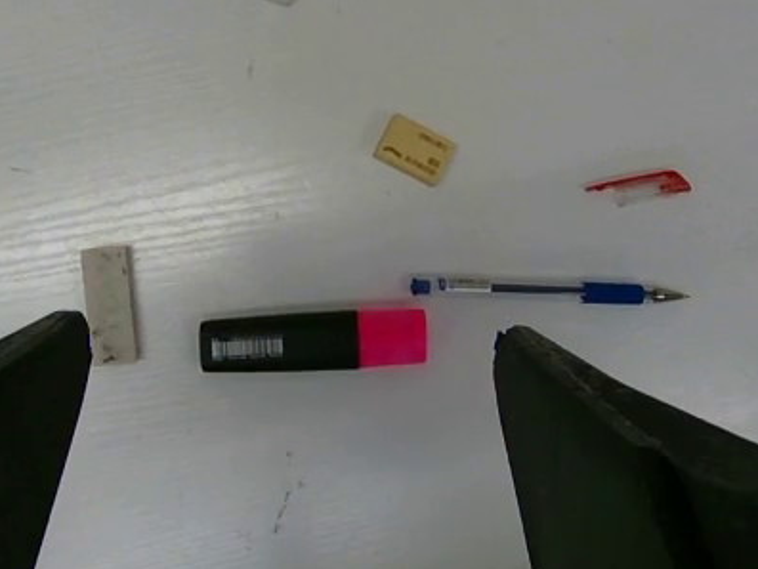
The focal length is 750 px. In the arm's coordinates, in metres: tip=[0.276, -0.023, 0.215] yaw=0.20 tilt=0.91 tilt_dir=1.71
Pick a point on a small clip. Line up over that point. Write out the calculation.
Small clip: at (663, 184)
Where the gripper would land: (270, 295)
Gap right in the picture ≈ 0.192 m
Gap up in the picture ≈ 0.057 m
Picture right, in the arm's axes = (cos(yaw), sin(yaw)) = (cos(0.20), sin(0.20)) = (0.980, 0.199)
Picture up, in the arm's axes = (-sin(yaw), cos(yaw)) = (-0.199, 0.980)
Move = gap right × picture right + gap up × picture up = 0.192 × (0.980, 0.199) + 0.057 × (-0.199, 0.980) = (0.177, 0.094) m
Goal = tip + move = (0.276, -0.023) + (0.177, 0.094) = (0.453, 0.071) m
Length of the move = √(0.177² + 0.094²) = 0.200 m
Already lined up (within 0.02 m)? 0.200 ≥ 0.02, so no
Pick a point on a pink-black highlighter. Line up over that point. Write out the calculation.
Pink-black highlighter: at (344, 338)
Where the gripper would land: (270, 295)
Gap right in the picture ≈ 0.034 m
Gap up in the picture ≈ -0.018 m
Picture right, in the arm's axes = (cos(yaw), sin(yaw)) = (cos(0.20), sin(0.20)) = (0.980, 0.199)
Picture up, in the arm's axes = (-sin(yaw), cos(yaw)) = (-0.199, 0.980)
Move = gap right × picture right + gap up × picture up = 0.034 × (0.980, 0.199) + (-0.018) × (-0.199, 0.980) = (0.037, -0.011) m
Goal = tip + move = (0.276, -0.023) + (0.037, -0.011) = (0.313, -0.034) m
Length of the move = √(0.037² + (-0.011)²) = 0.039 m
Already lined up (within 0.02 m)? 0.039 ≥ 0.02, so no
